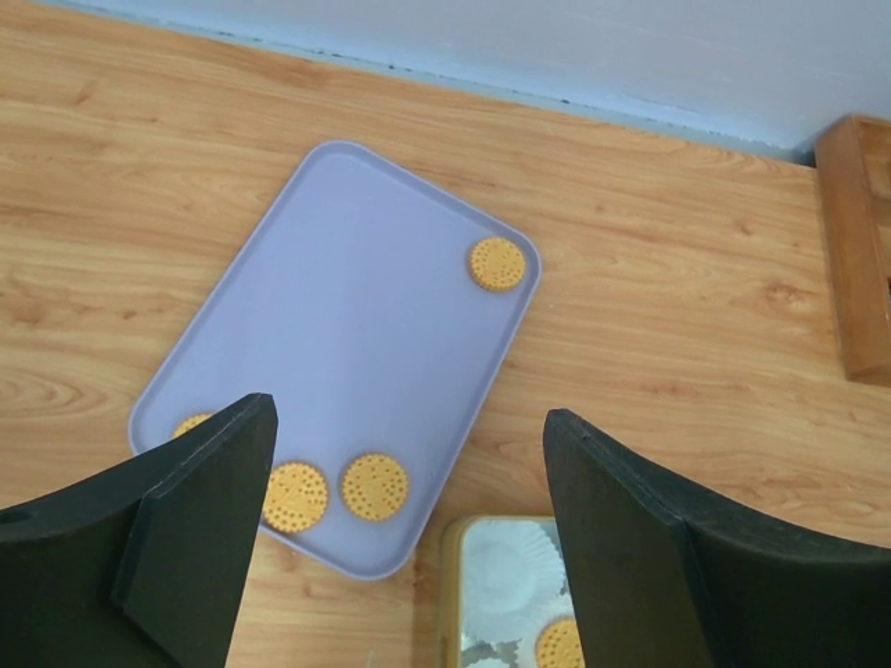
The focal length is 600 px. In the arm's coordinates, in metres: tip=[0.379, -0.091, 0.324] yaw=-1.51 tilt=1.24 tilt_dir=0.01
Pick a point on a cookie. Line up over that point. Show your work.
Cookie: pixel (372, 479)
Where the gripper would land: (336, 514)
Gap right in the image: about 0.024 m
Gap up in the image: about 0.026 m
Image right, in the arm's axes = (cos(yaw), sin(yaw)) = (cos(-1.51), sin(-1.51)) = (0.061, -0.998)
Image up, in the arm's axes = (-sin(yaw), cos(yaw)) = (0.998, 0.061)
Move = gap right * image right + gap up * image up = 0.024 * (0.061, -0.998) + 0.026 * (0.998, 0.061) = (0.027, -0.022) m
Target = tip + move = (0.379, -0.091) + (0.027, -0.022) = (0.406, -0.113) m
Length of the move = sqrt(0.027^2 + (-0.022)^2) = 0.035 m
Lined up before the move (within 0.02 m)? 0.035 >= 0.02, so no
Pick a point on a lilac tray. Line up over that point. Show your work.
Lilac tray: pixel (348, 323)
Where the gripper would land: (336, 514)
Gap right in the image: about -0.001 m
Gap up in the image: about 0.145 m
Image right, in the arm's axes = (cos(yaw), sin(yaw)) = (cos(-1.51), sin(-1.51)) = (0.061, -0.998)
Image up, in the arm's axes = (-sin(yaw), cos(yaw)) = (0.998, 0.061)
Move = gap right * image right + gap up * image up = -0.001 * (0.061, -0.998) + 0.145 * (0.998, 0.061) = (0.145, 0.010) m
Target = tip + move = (0.379, -0.091) + (0.145, 0.010) = (0.524, -0.081) m
Length of the move = sqrt(0.145^2 + 0.010^2) = 0.145 m
Lined up before the move (within 0.02 m)? 0.145 >= 0.02, so no
